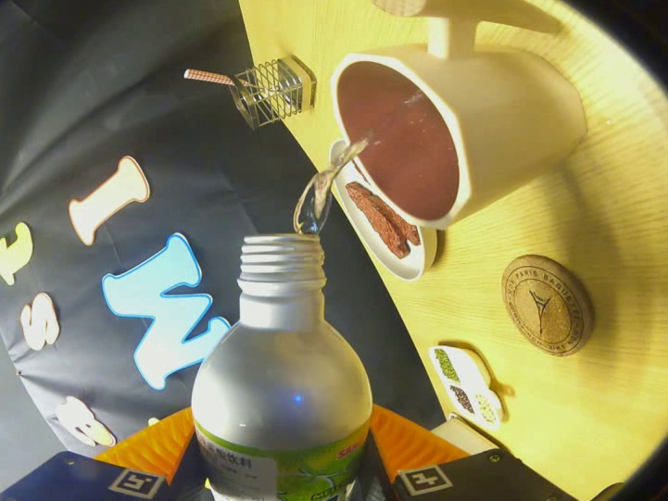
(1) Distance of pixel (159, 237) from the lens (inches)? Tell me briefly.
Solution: From the viewpoint of this photo, pixel (159, 237) is 23.8 inches away.
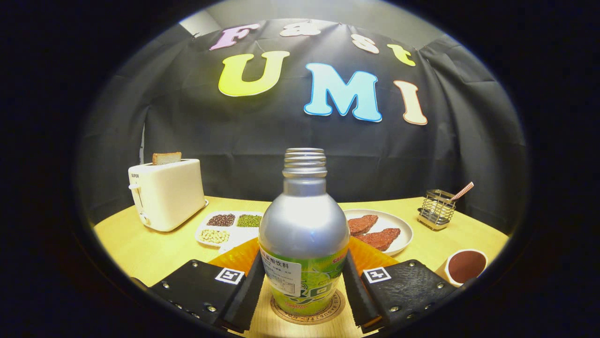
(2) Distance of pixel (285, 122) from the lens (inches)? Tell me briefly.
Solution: From the viewpoint of this photo, pixel (285, 122) is 20.1 inches away.
